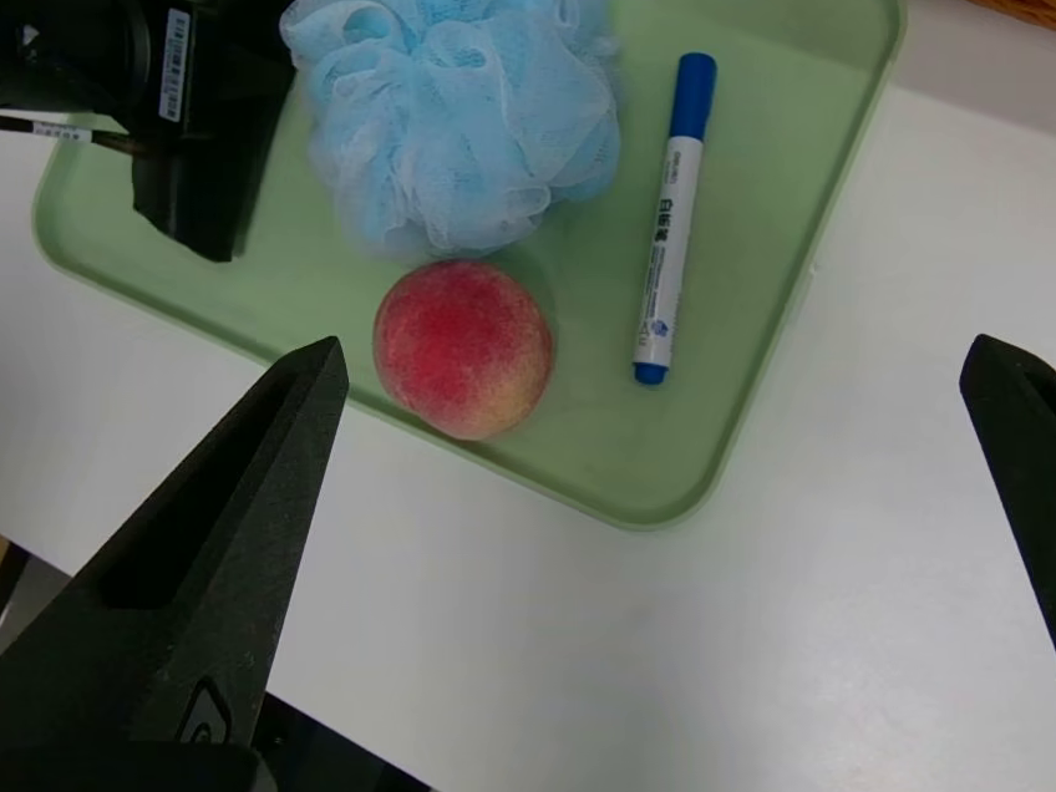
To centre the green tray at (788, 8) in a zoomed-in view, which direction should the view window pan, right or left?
right
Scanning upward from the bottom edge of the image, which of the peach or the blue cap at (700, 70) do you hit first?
the peach
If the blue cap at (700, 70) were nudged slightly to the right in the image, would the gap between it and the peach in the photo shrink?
no
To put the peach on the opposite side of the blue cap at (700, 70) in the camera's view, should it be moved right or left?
right
